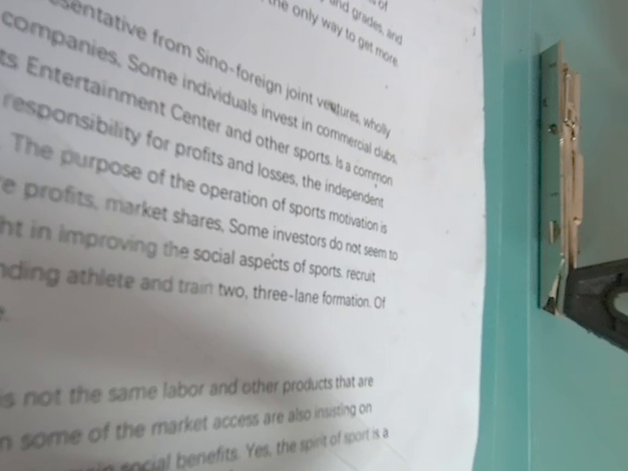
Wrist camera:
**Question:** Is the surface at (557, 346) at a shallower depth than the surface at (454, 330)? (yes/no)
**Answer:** no

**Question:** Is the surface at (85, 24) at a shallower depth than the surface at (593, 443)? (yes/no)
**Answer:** yes

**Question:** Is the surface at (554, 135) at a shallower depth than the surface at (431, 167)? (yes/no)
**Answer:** no

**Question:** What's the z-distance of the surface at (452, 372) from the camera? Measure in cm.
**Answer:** Depth: 13.7 centimeters.

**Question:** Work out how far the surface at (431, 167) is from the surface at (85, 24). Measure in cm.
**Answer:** My estimate is 9.2 centimeters.

